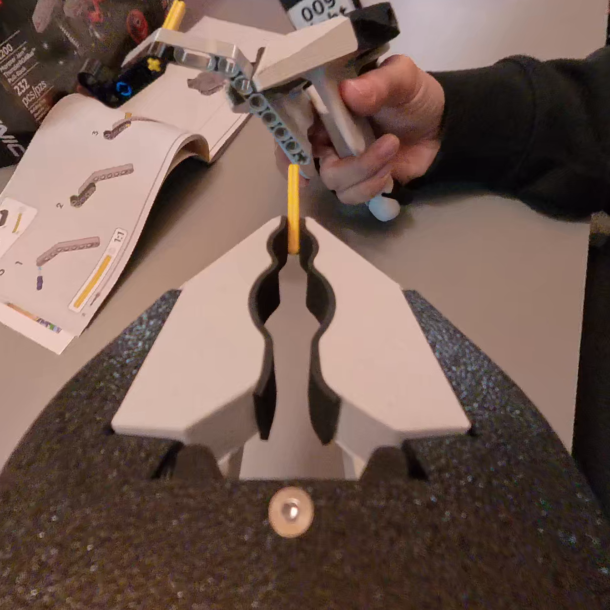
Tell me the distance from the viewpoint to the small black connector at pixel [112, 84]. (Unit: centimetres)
Depth: 11.3cm.
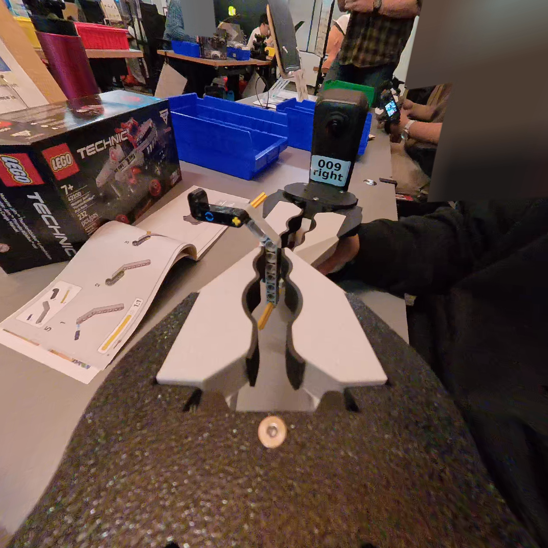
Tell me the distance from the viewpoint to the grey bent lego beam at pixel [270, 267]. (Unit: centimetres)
Depth: 13.8cm.
